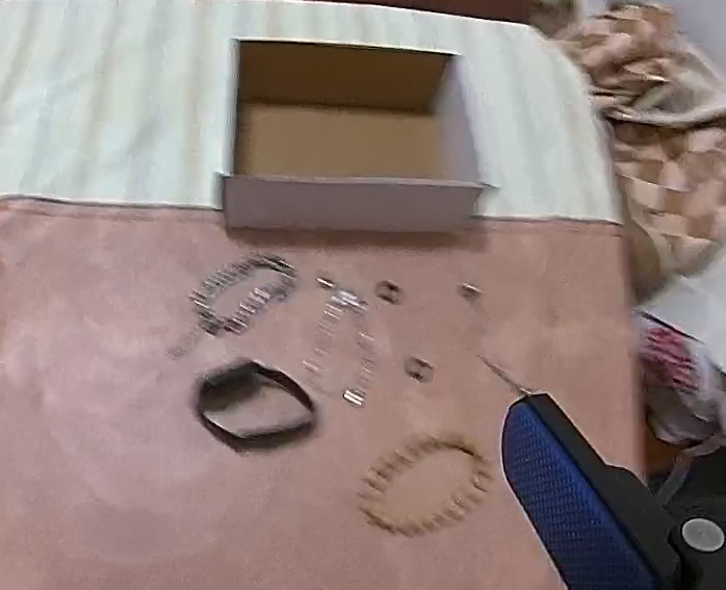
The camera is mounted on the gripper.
- How far is the spot at pixel (81, 261) from me, looking through this camera? Report lengths in meters.
- 0.405 m
- Has the spot at pixel (482, 56) got more than 0.23 m of space between it and the camera?
- yes
- Given the spot at pixel (47, 524) and the spot at pixel (394, 245), return the one farther from the camera.
- the spot at pixel (394, 245)
- Give me the depth of the spot at pixel (41, 441). Report lengths in meters.
- 0.356 m
- What's the distance to the spot at pixel (441, 200) from the camera position? Report lengths in meters.
- 0.421 m
- Give me the range from the camera to the spot at pixel (633, 561). Report lengths in meters.
- 0.076 m
- What's the distance between the spot at pixel (394, 245) and the spot at pixel (482, 56)? Report lengths in meters.
- 0.217 m
